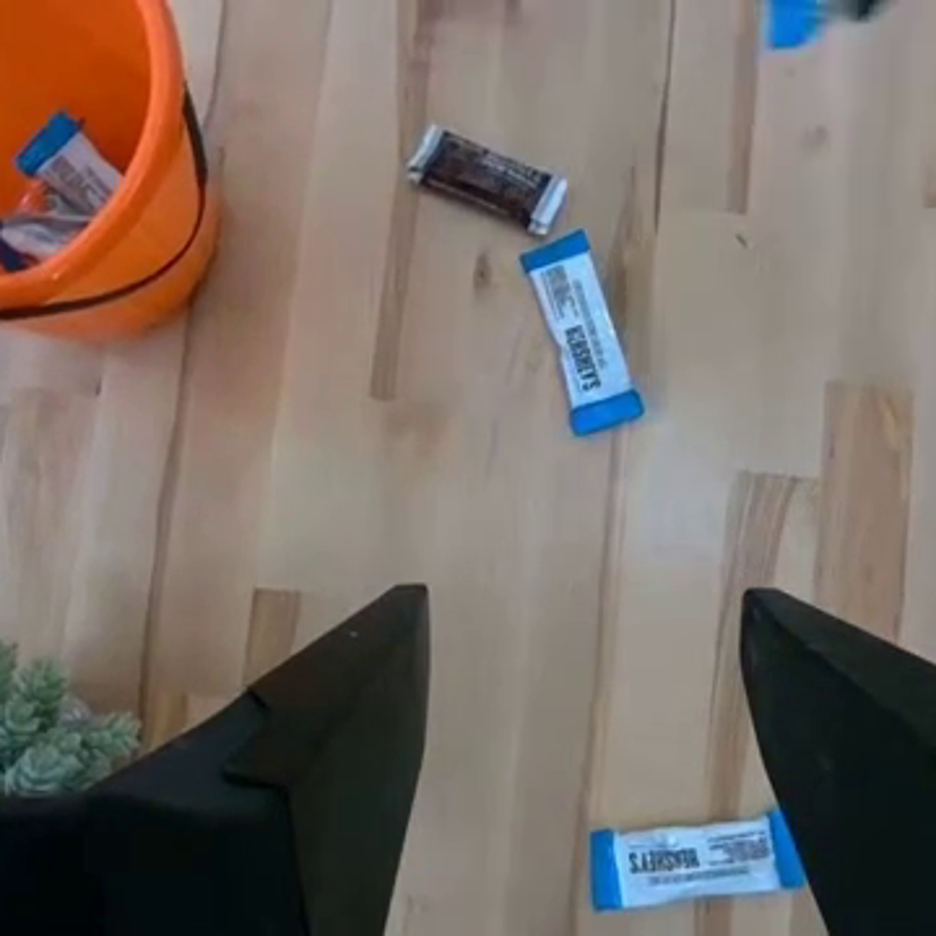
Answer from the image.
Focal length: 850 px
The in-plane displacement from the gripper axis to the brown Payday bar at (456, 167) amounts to 1.5 in left and 2.3 in up.
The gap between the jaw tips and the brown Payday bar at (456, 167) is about 13.9 in.
